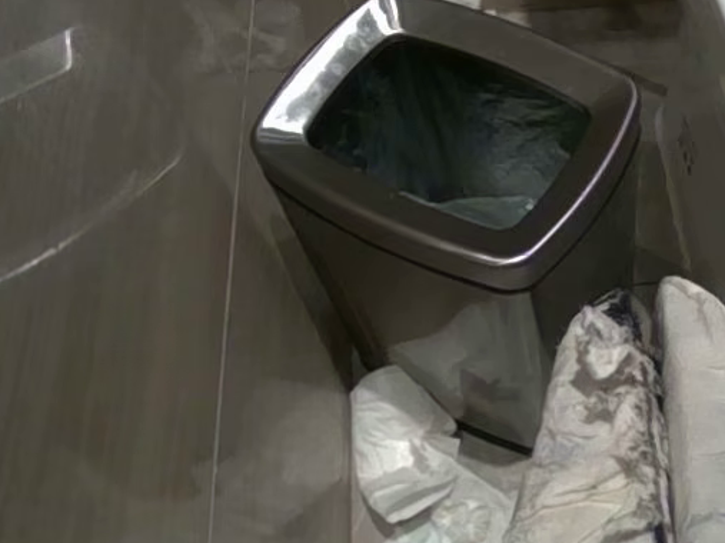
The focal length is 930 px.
* **far object the spot at <20, 206> vs the spot at <459, 93>:** The spot at <459, 93>
* **distance camera to the spot at <574, 30>:** 1082 millimetres
* **depth of the spot at <615, 47>:** 1058 millimetres
* **depth reading for the spot at <322, 150>:** 660 millimetres
* **the spot at <203, 60> depth value:** 618 millimetres
* **measured distance the spot at <322, 150> to the spot at <106, 275>:** 252 millimetres
